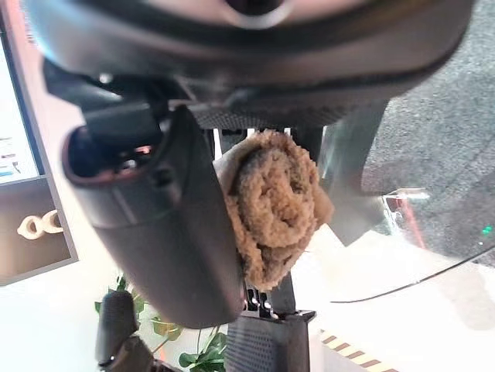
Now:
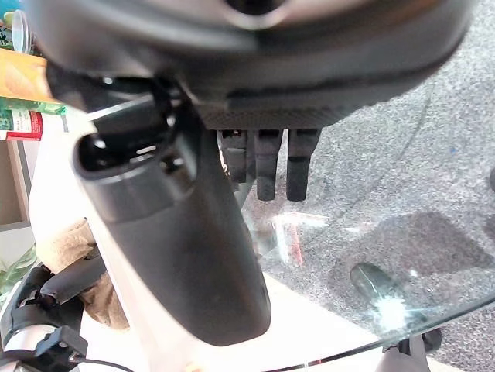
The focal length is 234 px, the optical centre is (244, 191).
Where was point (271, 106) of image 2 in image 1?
on the gripper
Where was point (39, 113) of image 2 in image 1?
hidden
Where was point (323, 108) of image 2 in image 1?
on the gripper
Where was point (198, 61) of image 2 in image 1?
on the gripper
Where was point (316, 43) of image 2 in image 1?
on the gripper
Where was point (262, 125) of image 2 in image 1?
on the gripper
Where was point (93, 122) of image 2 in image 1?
on the gripper
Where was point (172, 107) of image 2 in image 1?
on the gripper
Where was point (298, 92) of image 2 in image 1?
on the gripper
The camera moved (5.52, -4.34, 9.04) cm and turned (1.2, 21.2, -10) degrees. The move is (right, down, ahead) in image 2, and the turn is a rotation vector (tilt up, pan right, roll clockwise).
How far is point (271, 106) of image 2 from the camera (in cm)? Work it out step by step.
In image 1: it moves with the camera, so can't triangulate
Depth ≈ 6.1 cm
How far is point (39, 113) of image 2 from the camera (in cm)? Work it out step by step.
In image 1: hidden, so can't triangulate
Depth ≈ 45.6 cm
